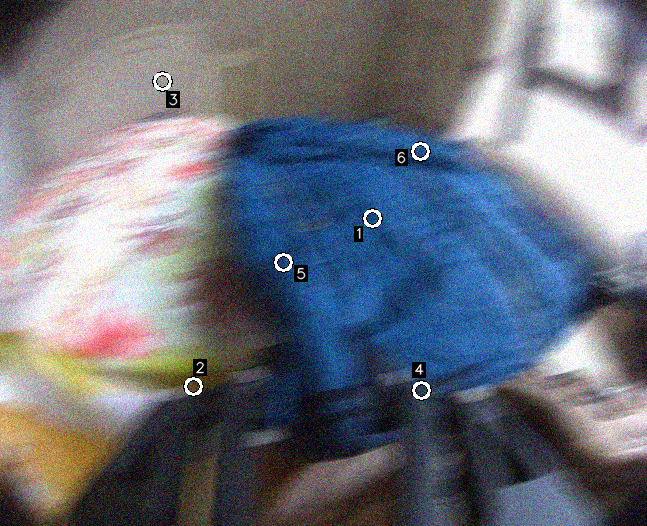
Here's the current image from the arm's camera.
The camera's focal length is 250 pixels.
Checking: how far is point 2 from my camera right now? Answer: 12 cm.
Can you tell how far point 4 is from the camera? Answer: 7 cm.
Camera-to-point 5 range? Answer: 14 cm.
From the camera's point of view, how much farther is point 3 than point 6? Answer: 39 cm.
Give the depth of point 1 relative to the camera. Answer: 22 cm.
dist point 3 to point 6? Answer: 129 cm.
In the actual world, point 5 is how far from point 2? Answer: 9 cm.
